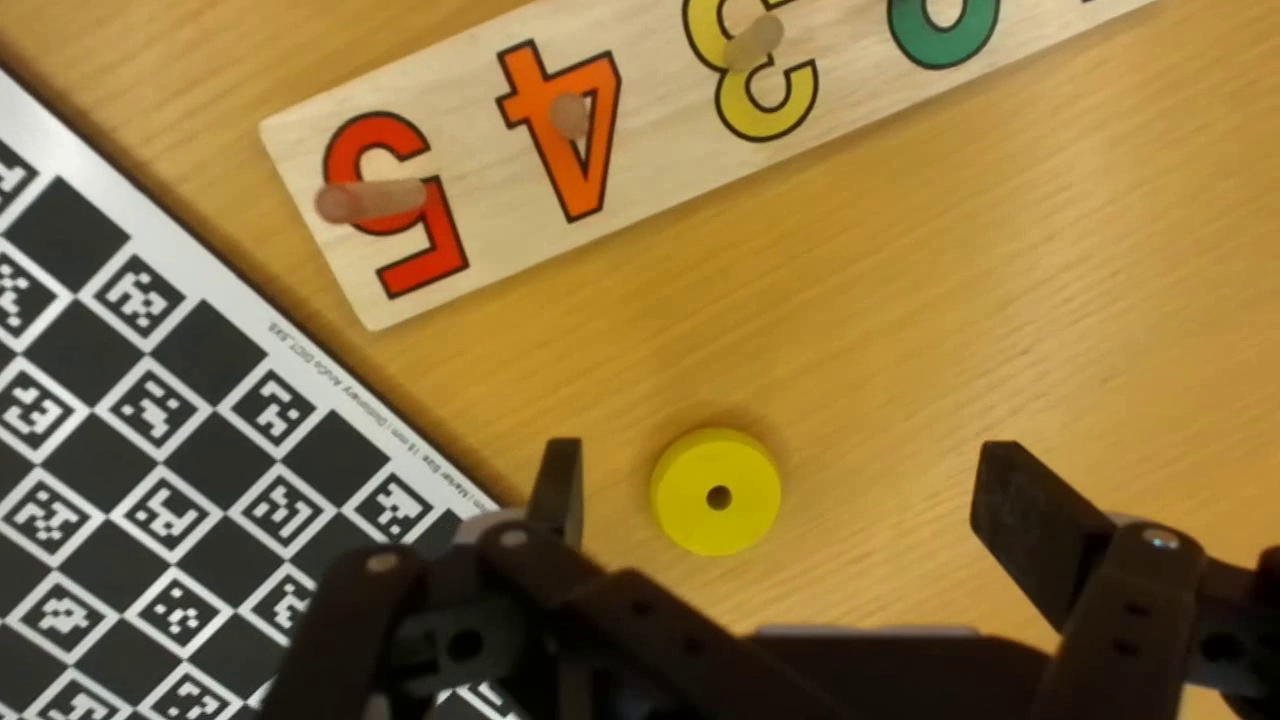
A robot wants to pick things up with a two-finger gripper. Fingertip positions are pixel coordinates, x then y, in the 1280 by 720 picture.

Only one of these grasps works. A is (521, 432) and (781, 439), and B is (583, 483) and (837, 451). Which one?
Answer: B

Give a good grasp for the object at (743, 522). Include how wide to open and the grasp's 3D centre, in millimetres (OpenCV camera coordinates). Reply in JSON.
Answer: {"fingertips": [[616, 518], [810, 452]], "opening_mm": 58, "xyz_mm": [20, 34, 209]}

